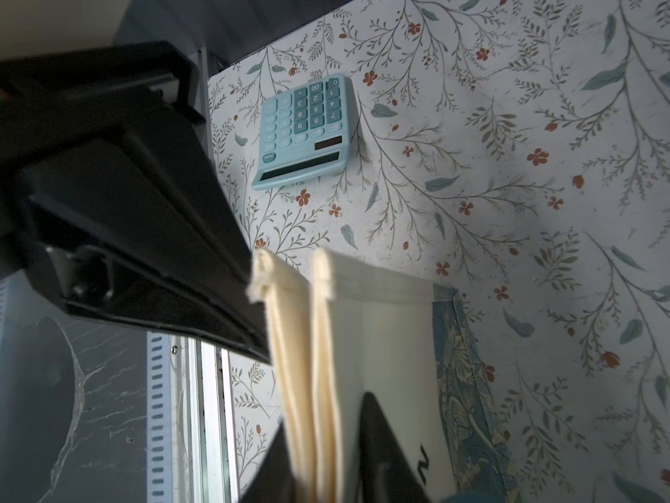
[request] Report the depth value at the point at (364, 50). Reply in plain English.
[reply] Measured from the camera, the point at (364, 50) is 36.0 cm away.
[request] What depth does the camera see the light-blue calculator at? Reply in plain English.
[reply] The camera sees the light-blue calculator at a depth of 33.9 cm.
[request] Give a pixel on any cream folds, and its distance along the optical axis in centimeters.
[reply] (307, 348), 7.8 cm
